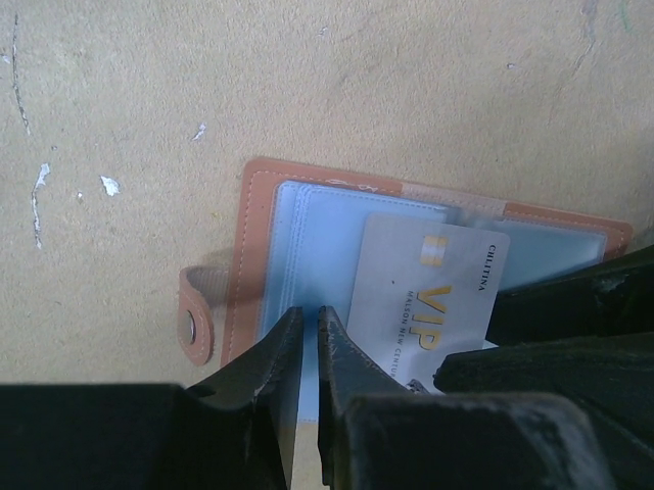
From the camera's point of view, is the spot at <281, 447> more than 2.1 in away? yes
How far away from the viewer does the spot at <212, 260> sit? I'd say 5.9 in.
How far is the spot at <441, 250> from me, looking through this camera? 5.8 in.
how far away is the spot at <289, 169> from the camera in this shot About 5.7 in.
